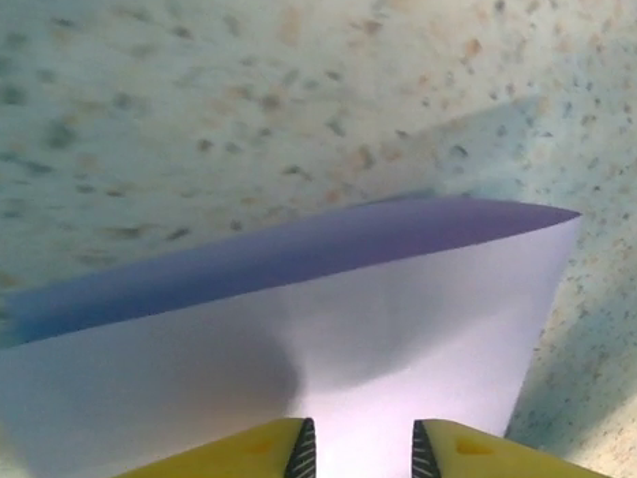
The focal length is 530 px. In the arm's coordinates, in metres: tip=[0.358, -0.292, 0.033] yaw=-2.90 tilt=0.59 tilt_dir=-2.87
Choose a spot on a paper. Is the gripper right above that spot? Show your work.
Paper: pixel (418, 325)
Spot straight below the gripper: (323, 397)
Gap right in the image ≈ 0.021 m
Gap up in the image ≈ 0.010 m
Image right, in the arm's axes = (cos(yaw), sin(yaw)) = (cos(-2.90), sin(-2.90)) = (-0.971, -0.239)
Image up, in the arm's axes = (-sin(yaw), cos(yaw)) = (0.239, -0.971)
Move = gap right × image right + gap up × image up = 0.021 × (-0.971, -0.239) + 0.010 × (0.239, -0.971) = (-0.018, -0.015) m
Goal = tip + move = (0.358, -0.292) + (-0.018, -0.015) = (0.340, -0.307) m
Distance to move = √((-0.018)² + (-0.015)²) = 0.023 m
Lined up (within 0.02 m)? 0.023 ≥ 0.02, so no
